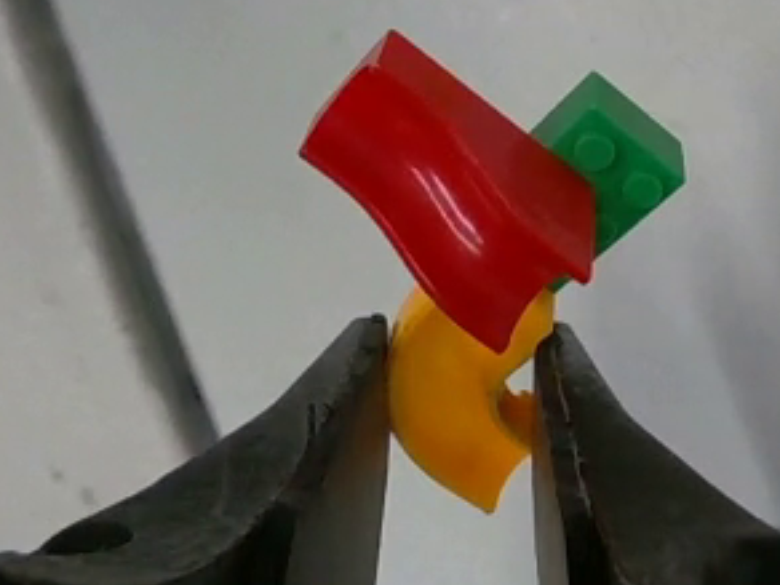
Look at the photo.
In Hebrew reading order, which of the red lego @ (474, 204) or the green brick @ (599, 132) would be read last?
the red lego
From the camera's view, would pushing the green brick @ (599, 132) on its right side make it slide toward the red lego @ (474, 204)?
yes
